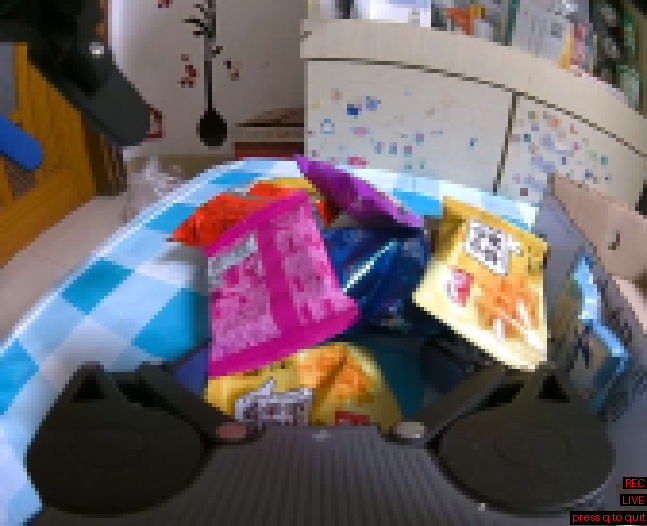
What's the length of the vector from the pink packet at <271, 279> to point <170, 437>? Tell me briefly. Roughly 10.1 cm.
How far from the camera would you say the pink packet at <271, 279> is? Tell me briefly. Approximately 14.5 cm.
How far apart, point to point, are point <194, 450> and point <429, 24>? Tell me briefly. Straight line: 42.5 cm.
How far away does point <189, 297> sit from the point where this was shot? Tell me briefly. Estimated at 19.8 cm.
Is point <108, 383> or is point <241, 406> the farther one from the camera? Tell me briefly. Point <241, 406>, I'd say.
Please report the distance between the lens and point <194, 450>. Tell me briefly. I'd estimate 4.7 cm.
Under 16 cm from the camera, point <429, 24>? No
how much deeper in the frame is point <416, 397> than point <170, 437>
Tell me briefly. Around 9.1 cm deeper.
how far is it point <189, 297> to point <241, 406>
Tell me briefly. It's about 10.7 cm.
